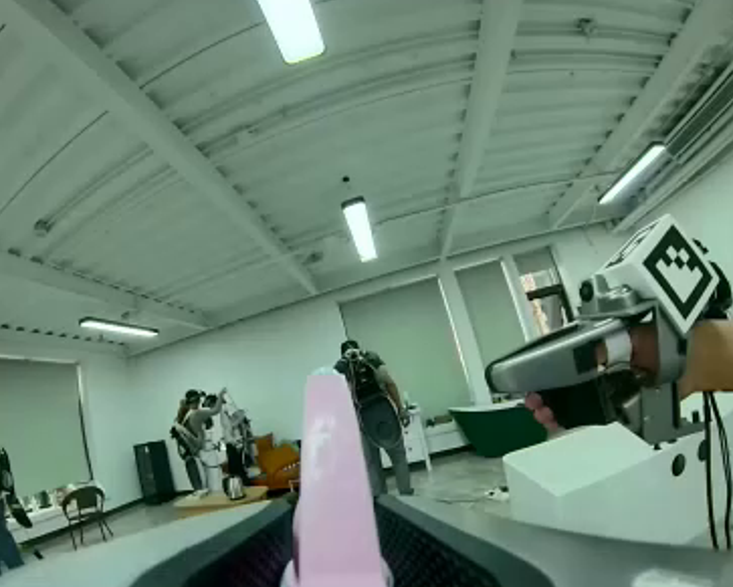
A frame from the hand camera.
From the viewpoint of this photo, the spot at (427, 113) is 2.17 m away.
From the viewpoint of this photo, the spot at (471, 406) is 4.08 m away.
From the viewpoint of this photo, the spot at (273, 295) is 4.51 m away.
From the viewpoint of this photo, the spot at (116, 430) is 3.69 m away.
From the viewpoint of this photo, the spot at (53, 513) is 2.04 m away.
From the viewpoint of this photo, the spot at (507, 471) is 1.61 m away.
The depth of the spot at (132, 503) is 3.34 m.
